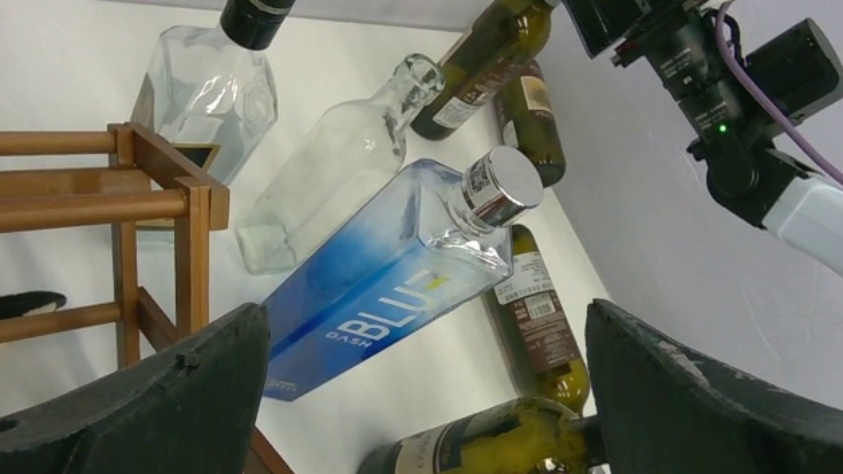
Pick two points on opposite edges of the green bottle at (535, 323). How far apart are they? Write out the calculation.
True size: about 7.3 cm
Opposite edges: (500, 336), (563, 313)
Size in the image = sqrt((563 - 500)^2 + (336 - 313)^2) = 67 px
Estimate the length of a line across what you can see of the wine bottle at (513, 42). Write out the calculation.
True size: about 7.2 cm
Opposite edges: (483, 12), (531, 60)
Size in the image = sqrt((531 - 483)^2 + (60 - 12)^2) = 68 px
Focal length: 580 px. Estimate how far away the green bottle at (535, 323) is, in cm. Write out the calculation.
Depth = focal length * true size / size in the image = 580 * 7.3 / 67 = 63.2 cm
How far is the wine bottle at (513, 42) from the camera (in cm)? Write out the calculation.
Depth = focal length * true size / size in the image = 580 * 7.2 / 68 = 61.4 cm
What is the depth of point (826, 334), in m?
0.71
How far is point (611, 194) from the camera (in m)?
0.87
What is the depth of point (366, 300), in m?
0.32
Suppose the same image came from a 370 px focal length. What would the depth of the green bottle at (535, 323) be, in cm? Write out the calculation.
Depth = focal length * true size / size in the image = 370 * 7.3 / 67 = 40.3 cm
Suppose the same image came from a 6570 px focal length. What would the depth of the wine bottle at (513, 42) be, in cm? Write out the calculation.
Depth = focal length * true size / size in the image = 6570 * 7.2 / 68 = 695.6 cm
